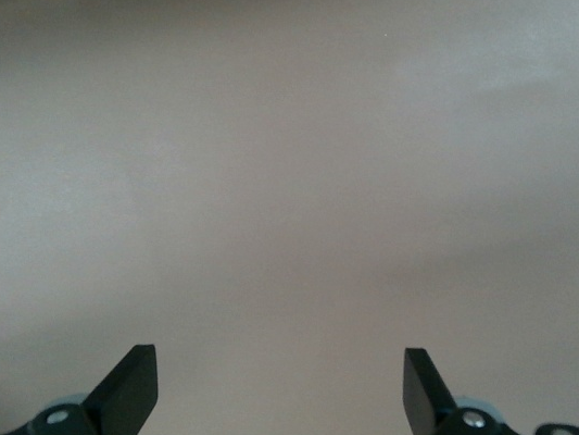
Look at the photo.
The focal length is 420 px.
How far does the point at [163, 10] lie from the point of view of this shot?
roughly 50.7 cm
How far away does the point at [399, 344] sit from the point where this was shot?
roughly 54.4 cm
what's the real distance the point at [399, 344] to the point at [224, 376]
roughly 23.0 cm
